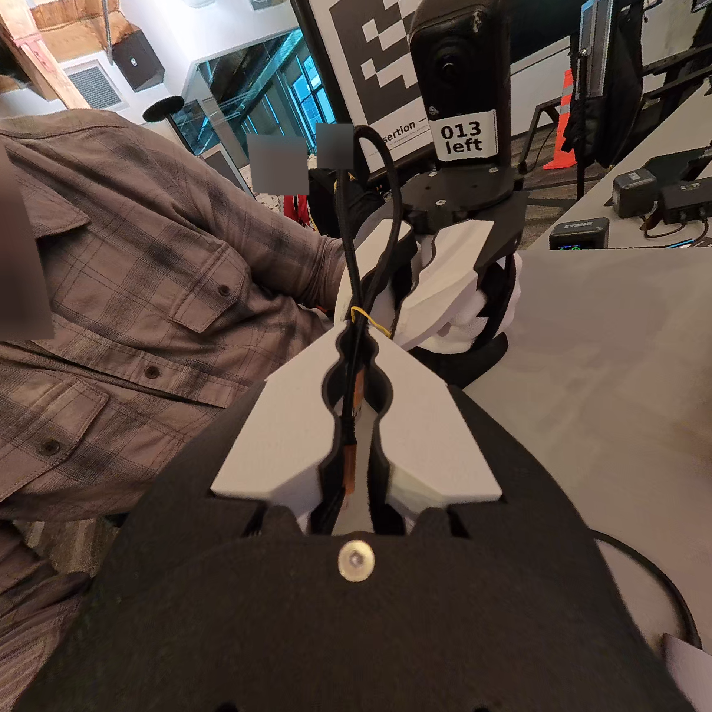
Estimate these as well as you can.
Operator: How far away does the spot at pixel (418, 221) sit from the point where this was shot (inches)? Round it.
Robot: 8 inches
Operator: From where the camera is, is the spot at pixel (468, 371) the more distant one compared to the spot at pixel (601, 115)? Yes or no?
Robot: No
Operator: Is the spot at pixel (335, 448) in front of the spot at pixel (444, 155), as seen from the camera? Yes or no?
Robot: Yes
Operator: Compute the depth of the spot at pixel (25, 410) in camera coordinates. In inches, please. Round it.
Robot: 10 inches
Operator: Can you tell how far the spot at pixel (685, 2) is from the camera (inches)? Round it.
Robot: 110 inches
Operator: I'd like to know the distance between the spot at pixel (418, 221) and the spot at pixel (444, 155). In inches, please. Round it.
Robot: 2 inches
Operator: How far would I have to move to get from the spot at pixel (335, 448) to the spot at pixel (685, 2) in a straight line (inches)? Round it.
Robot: 208 inches
